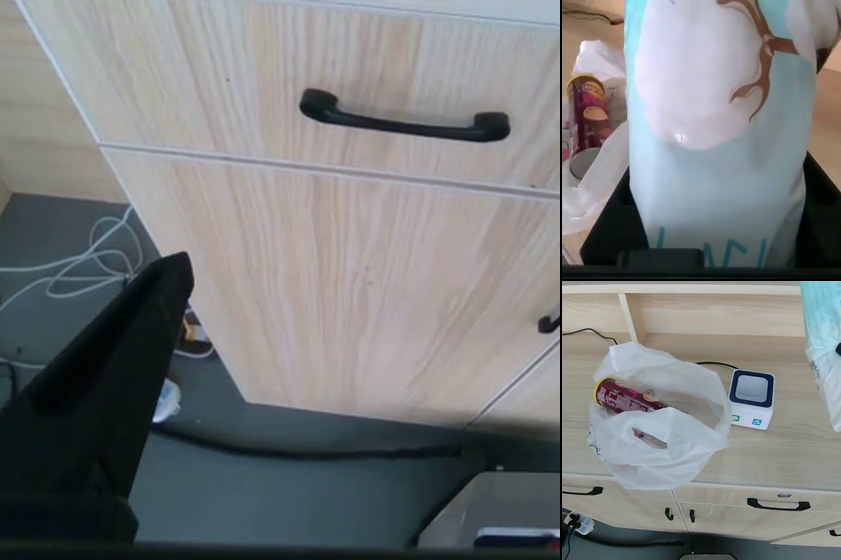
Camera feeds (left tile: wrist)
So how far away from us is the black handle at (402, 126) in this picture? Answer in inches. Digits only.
12.1

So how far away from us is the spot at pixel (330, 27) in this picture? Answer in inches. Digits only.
10.9

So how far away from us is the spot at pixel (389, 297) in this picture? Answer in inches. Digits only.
21.1

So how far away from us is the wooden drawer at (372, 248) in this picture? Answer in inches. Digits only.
18.1

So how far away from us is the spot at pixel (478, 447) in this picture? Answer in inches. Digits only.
38.5

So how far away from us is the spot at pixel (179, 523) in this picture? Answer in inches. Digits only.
38.7

